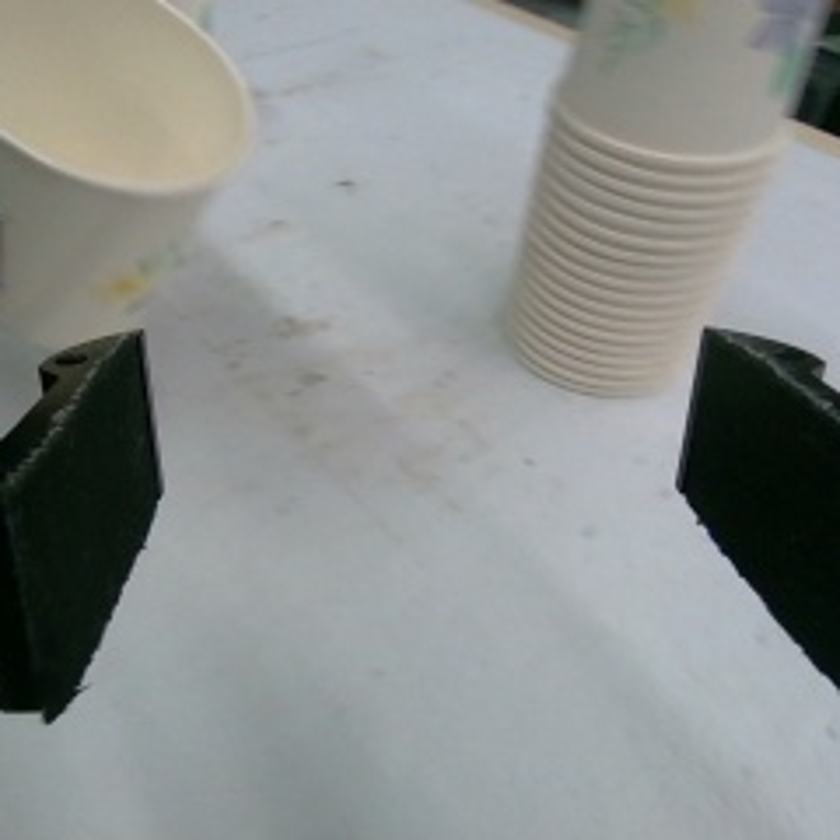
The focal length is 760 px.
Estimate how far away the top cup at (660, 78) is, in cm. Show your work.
True span ≈ 6.4 cm
Edge pixels: (565, 78), (803, 78)
Span in the image = 803 - 565 = 238 px
Distance = focal length · true span / span in the image = 760 · 6.4 / 238 = 20.4 cm
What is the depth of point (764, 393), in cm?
9.2
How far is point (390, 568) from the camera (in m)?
0.225
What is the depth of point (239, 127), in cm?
21.2
